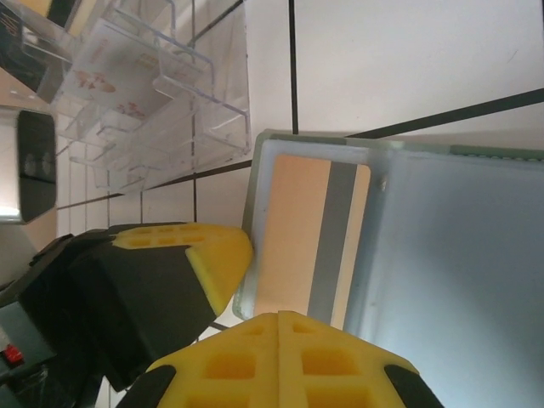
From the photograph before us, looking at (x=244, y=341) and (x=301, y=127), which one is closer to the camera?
(x=244, y=341)

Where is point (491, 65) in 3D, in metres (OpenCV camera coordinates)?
(0.068, -0.044, 0.103)

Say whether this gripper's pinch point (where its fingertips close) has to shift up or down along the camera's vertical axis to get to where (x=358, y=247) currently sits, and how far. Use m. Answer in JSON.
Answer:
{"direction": "up", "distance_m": 0.019}

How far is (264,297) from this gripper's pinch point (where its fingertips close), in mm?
78

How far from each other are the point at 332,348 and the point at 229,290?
90 millimetres

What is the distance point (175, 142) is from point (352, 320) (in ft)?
0.633

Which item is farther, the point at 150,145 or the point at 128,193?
the point at 128,193

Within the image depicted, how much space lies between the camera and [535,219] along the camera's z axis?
9.1 centimetres

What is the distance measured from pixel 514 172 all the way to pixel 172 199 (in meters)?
0.225

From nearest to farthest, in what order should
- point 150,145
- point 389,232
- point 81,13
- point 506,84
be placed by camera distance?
1. point 506,84
2. point 389,232
3. point 81,13
4. point 150,145

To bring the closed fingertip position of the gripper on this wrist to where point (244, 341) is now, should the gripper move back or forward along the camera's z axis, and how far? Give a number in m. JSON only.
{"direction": "back", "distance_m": 0.019}

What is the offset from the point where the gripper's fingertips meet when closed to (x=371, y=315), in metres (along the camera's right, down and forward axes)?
(0.036, 0.006, 0.033)

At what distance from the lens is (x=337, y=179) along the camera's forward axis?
0.455ft

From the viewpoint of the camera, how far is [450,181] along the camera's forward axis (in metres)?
0.107

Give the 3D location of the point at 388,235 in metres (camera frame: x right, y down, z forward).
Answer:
(0.043, 0.010, 0.122)

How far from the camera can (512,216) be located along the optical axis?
0.095 metres

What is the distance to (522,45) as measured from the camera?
0.321 feet

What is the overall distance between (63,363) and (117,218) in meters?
0.266

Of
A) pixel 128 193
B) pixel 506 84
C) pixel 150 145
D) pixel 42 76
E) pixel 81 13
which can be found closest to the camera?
pixel 506 84

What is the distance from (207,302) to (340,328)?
5.7 centimetres

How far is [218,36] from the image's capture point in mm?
218

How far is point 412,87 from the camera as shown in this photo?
0.400ft

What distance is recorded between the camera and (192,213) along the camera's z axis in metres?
0.240

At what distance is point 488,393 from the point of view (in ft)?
0.321

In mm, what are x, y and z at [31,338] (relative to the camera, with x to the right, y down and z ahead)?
(-77, 42, 106)

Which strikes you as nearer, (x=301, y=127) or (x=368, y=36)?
(x=368, y=36)
